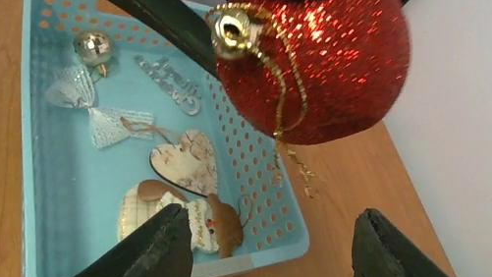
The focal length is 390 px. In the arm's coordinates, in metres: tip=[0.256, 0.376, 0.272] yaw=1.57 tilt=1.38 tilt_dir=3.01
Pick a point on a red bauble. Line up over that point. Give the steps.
Red bauble: at (349, 36)
Spot straight below the gripper: below the picture
Offset right in the picture ≈ -0.012 m
Offset up in the picture ≈ 0.017 m
Picture right, in the arm's axes = (cos(yaw), sin(yaw)) = (cos(1.57), sin(1.57)) = (0.001, 1.000)
Picture up, in the arm's axes = (-sin(yaw), cos(yaw)) = (-1.000, 0.001)
Move = offset right * picture right + offset up * picture up = -0.012 * (0.001, 1.000) + 0.017 * (-1.000, 0.001) = (-0.017, -0.012) m
Goal = tip + move = (0.256, 0.376) + (-0.017, -0.012) = (0.239, 0.364) m
Distance to move = sqrt((-0.017)^2 + (-0.012)^2) = 0.021 m
Lined up already (within 0.02 m)? 0.021 >= 0.02, so no
